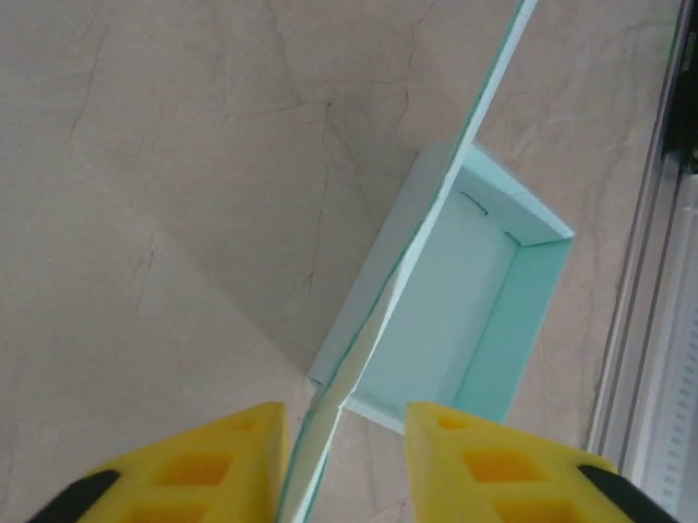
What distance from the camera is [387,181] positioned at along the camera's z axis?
0.835ft

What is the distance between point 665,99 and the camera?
384 millimetres

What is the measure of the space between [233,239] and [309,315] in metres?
0.06

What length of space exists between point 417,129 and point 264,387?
17.6 cm

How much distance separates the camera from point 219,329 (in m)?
0.21

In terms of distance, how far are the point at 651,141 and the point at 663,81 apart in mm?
61

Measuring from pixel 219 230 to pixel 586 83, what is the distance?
31.0 centimetres

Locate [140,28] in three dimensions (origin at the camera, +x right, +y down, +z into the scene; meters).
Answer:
(-0.095, -0.110, 0.198)

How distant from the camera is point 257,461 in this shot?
0.215 ft

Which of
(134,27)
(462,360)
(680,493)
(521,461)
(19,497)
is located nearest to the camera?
(521,461)

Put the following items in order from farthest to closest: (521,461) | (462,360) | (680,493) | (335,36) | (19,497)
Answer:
1. (680,493)
2. (462,360)
3. (335,36)
4. (19,497)
5. (521,461)

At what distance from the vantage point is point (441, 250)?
268 mm

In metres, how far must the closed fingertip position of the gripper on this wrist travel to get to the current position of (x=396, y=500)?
0.19

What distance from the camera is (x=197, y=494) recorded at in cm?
5.8

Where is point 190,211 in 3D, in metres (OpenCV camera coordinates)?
(-0.073, -0.025, 0.206)

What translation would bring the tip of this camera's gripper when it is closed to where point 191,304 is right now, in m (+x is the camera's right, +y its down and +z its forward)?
(-0.073, -0.015, 0.112)

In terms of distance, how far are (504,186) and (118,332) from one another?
0.22 m

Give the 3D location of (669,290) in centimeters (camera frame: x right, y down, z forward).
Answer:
(29.1, 2.5, 37.8)

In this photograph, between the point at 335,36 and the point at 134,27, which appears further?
the point at 335,36

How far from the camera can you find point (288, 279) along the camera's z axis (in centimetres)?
22.6

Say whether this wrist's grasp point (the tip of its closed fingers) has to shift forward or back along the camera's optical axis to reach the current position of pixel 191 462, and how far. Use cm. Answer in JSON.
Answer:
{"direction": "back", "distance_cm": 2.3}

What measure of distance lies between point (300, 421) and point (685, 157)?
420mm

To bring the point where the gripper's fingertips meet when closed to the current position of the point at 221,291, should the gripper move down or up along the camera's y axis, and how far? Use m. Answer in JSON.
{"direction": "up", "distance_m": 0.021}

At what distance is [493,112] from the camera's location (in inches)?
11.53

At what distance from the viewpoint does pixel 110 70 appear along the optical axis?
0.631ft

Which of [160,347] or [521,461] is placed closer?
[521,461]

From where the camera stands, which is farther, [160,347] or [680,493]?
[680,493]
